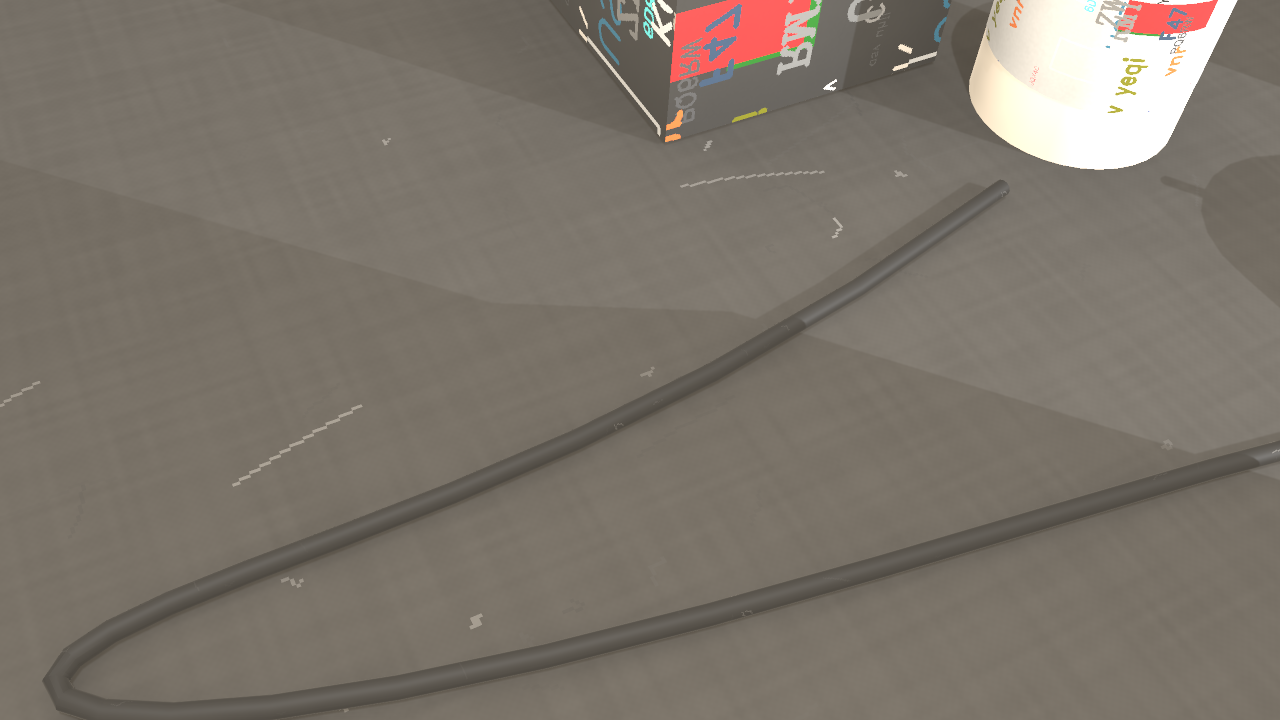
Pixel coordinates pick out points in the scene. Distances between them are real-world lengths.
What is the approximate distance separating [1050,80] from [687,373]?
0.334 feet

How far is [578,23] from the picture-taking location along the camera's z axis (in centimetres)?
28.1

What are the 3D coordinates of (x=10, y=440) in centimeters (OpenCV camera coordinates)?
(-10.4, 1.3, 20.4)

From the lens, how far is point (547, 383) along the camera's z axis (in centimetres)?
21.8

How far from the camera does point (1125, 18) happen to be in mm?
235

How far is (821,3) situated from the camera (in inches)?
9.95

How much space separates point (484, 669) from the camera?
0.178 m

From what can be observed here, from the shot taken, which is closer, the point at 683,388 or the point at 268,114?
the point at 683,388

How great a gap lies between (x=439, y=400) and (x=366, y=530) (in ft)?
0.098

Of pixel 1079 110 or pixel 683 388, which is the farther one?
pixel 1079 110

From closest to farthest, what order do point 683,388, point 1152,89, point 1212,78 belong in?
1. point 683,388
2. point 1152,89
3. point 1212,78

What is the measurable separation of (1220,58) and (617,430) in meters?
0.183

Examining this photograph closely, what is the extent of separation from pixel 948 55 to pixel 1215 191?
6.7 cm

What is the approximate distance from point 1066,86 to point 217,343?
173mm

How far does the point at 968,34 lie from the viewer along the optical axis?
0.293m

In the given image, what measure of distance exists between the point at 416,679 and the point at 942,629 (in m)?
0.080

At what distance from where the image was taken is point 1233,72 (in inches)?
11.35

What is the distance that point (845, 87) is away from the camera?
275 mm

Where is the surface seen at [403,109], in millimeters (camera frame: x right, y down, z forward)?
(-51, -54, 264)

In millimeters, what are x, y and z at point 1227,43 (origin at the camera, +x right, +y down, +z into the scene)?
(141, -76, 296)

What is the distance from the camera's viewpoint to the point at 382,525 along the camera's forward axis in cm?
19.4

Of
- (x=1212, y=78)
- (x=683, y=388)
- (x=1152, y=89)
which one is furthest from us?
(x=1212, y=78)
